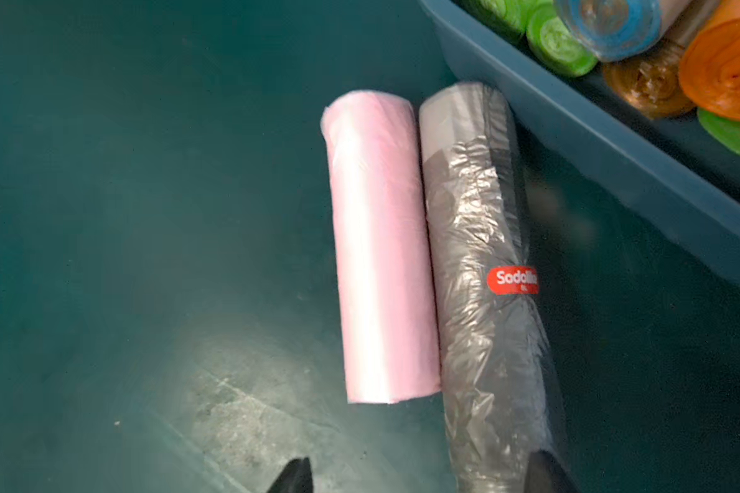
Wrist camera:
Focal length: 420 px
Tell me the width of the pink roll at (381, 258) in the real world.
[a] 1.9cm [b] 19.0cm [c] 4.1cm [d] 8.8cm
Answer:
c
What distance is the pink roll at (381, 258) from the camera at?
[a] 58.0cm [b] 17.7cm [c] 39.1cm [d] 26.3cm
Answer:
b
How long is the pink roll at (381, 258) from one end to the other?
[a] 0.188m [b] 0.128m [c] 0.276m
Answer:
b
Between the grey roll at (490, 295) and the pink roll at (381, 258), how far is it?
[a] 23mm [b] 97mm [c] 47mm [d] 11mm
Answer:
c
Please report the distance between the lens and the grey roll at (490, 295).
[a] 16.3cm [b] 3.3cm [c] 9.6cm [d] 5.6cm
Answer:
a
